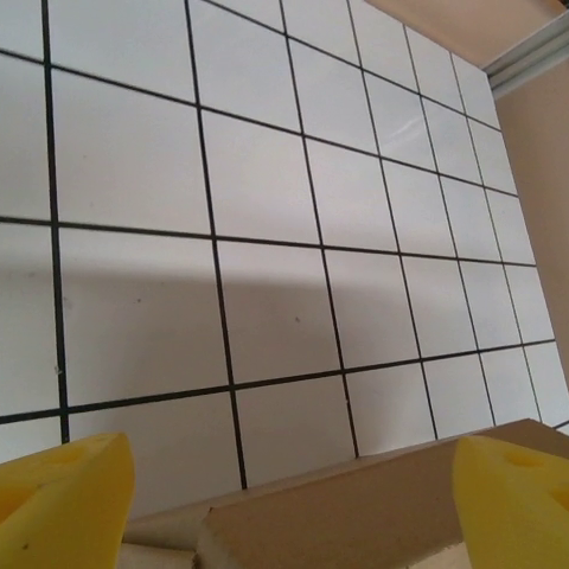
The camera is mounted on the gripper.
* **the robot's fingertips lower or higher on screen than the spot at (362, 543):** Higher
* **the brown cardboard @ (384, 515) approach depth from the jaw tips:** 2.6 centimetres
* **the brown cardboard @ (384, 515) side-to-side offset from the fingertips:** Right by 2.8 centimetres
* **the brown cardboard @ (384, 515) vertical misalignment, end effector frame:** Down by 5.1 centimetres
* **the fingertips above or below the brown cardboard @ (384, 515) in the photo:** Above
